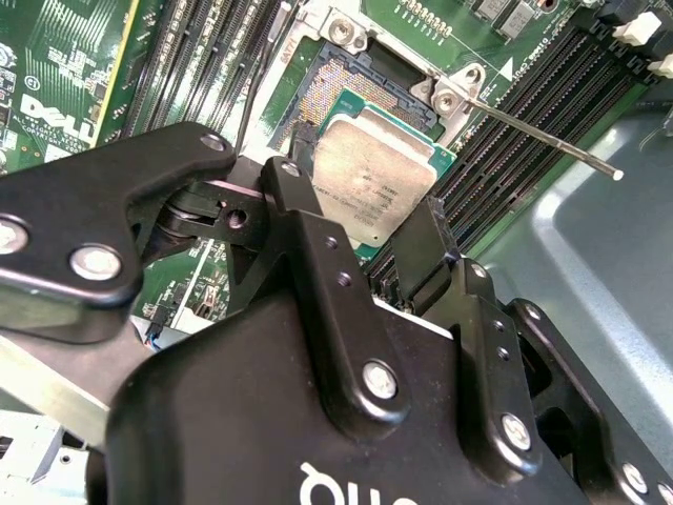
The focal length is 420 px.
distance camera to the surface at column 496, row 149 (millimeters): 173
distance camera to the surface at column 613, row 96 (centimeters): 16.0
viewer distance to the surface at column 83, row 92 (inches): 6.1
